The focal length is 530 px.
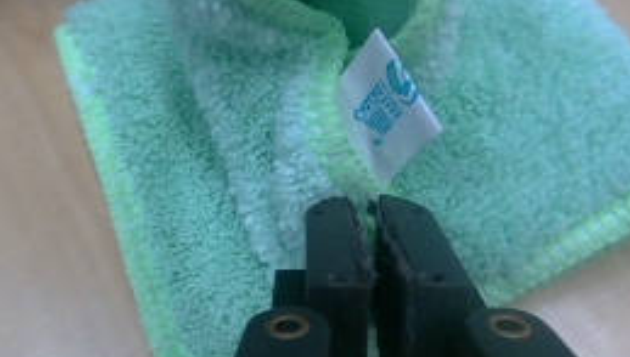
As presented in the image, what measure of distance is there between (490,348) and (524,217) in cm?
4.1

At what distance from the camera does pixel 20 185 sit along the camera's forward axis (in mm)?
149

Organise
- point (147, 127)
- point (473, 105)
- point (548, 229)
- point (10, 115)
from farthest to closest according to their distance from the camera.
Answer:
1. point (10, 115)
2. point (147, 127)
3. point (473, 105)
4. point (548, 229)

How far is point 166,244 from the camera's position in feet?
0.377

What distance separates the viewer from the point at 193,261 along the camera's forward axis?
4.35 inches

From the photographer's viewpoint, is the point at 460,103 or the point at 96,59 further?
the point at 96,59

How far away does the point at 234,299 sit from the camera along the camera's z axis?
0.101 m

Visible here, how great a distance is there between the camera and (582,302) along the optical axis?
107 millimetres

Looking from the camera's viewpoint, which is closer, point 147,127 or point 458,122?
point 458,122

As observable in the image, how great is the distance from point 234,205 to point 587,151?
72mm

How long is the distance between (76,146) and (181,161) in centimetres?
4.2

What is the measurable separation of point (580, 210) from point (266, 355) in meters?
0.066

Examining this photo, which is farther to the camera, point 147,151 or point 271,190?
point 147,151

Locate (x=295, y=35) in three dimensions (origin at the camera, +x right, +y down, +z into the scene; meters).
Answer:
(-0.004, -0.033, 0.124)

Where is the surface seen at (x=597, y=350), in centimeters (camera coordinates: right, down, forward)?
(5.9, 3.6, 10.7)

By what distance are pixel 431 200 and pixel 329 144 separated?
0.024 meters

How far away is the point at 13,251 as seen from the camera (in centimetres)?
13.9

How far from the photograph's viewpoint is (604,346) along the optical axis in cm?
10.8

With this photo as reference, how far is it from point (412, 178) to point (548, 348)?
5.5 cm

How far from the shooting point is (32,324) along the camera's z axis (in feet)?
0.422

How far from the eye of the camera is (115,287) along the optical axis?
0.127m

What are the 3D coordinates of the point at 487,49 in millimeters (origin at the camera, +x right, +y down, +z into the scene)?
(40, -30, 124)

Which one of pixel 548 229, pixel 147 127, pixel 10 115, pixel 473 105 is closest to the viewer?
pixel 548 229
